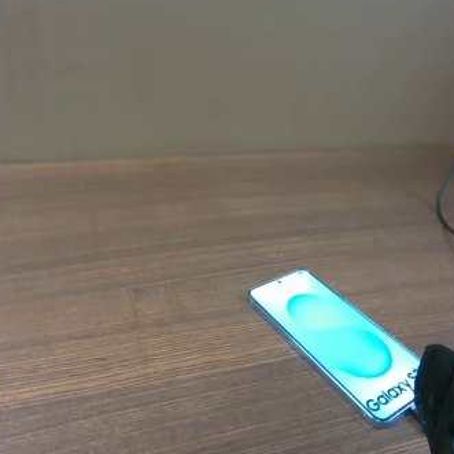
### fingertips to the phone at [368, 365] under 60 cm? Write 1 for yes and 0 for no.
1

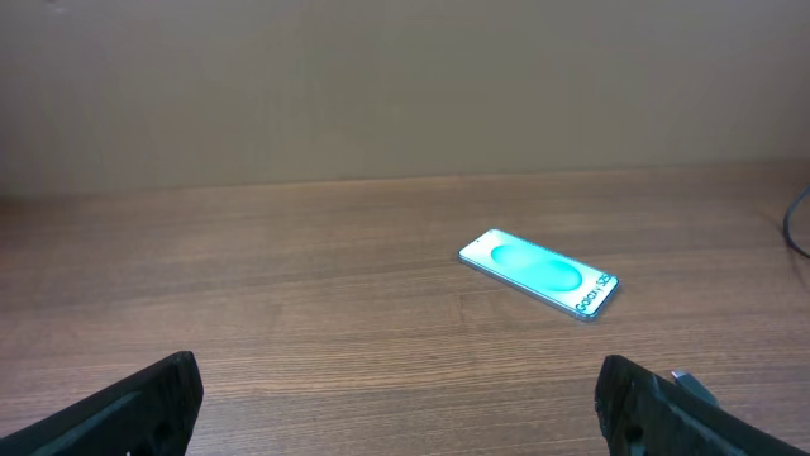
### fingertips to the phone at [549, 276] under 50 cm? Write 1 for yes and 0 for no.
1

